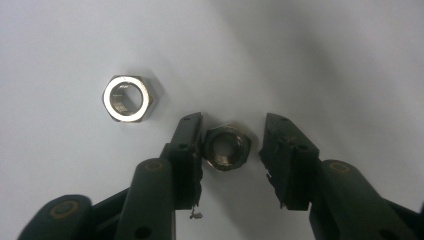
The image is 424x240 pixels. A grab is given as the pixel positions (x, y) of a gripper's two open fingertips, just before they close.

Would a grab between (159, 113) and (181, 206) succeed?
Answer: No

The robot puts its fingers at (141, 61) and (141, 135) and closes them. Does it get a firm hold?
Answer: Yes

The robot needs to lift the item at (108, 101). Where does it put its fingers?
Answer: [[128, 52], [138, 142]]

